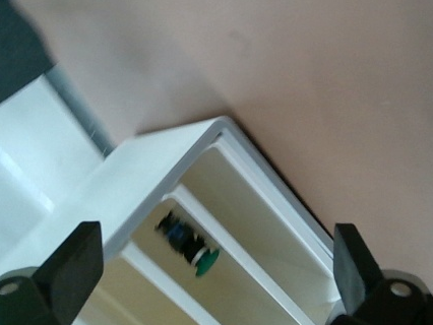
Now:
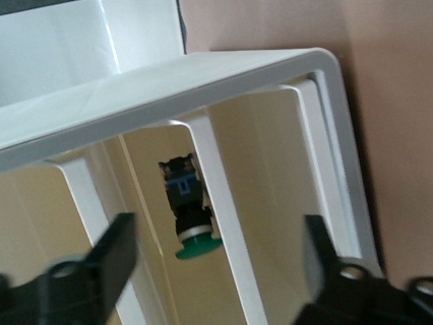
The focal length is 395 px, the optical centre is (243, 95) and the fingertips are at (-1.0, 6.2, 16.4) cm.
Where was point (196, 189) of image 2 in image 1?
[186, 230]
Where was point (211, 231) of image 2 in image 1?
[209, 248]
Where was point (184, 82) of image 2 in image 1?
[157, 170]
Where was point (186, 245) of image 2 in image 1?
[198, 266]
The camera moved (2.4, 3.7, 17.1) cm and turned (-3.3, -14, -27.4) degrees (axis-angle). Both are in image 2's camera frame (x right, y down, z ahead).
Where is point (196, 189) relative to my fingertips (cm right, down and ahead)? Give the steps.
In image 1: (186, 230)
Lens distortion: small
With the camera's turn undone = (186, 230) rotated by (3.3, 14, 27.4) degrees = (231, 186)
Disparity in x = 231 - 196 = 35 px
Pixels from centre = 231 - 243 = -12 px
Depth = (focal length × move right - pixels from centre × move ahead) / disparity = (395 × 2.4 - (-12) × 17.1) / 35 = (948 - (-205.2)) / 35 = 1153.2 / 35 = 32.9 cm
Right of the camera = (x - centre x) × depth / focal length = (196 - 243) × 32.9 / 395 = -3.9 cm
Down from the camera = (y - centre y) × depth / focal length = (189 - 95) × 32.9 / 395 = 7.8 cm
Offset = (right, down, depth) - fingertips = (-3.9, 7.8, 32.9) - (-1.0, 6.2, 16.4) = (-2.9, 1.6, 16.5) cm
Would closing now pinch that exact spot? no
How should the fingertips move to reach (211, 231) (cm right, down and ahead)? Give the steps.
In image 1: (209, 248)
Lens distortion: small
With the camera's turn undone = (209, 248) rotated by (3.3, 14, 27.4) degrees = (242, 212)
Disparity in x = 242 - 211 = 31 px
Pixels from centre = 242 - 243 = -1 px
Depth = (focal length × move right - pixels from centre × move ahead) / disparity = (395 × 2.4 - (-1) × 17.1) / 31 = (948 - (-17.1)) / 31 = 965.1 / 31 = 31.1 cm
Right of the camera = (x - centre x) × depth / focal length = (211 - 243) × 31.1 / 395 = -2.5 cm
Down from the camera = (y - centre y) × depth / focal length = (231 - 95) × 31.1 / 395 = 10.7 cm
Offset = (right, down, depth) - fingertips = (-2.5, 10.7, 31.1) - (-1.0, 6.2, 16.4) = (-1.5, 4.5, 14.7) cm
Would closing now pinch that exact spot? no
